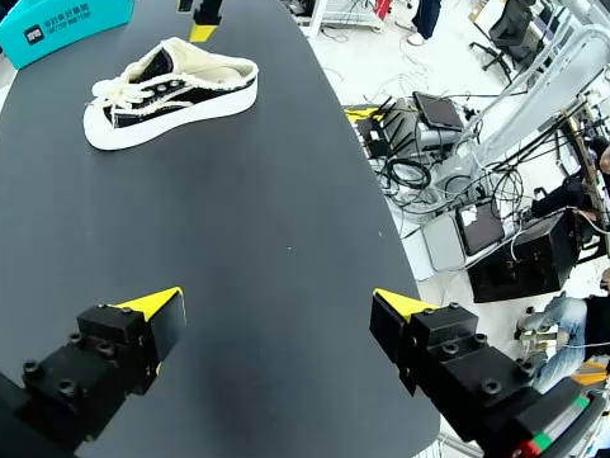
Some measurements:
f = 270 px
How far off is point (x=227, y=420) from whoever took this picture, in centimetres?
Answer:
24.8 centimetres
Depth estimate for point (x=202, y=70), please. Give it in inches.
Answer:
11.8 inches
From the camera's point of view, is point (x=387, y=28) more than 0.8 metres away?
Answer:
Yep
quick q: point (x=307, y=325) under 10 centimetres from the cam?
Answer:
Nope
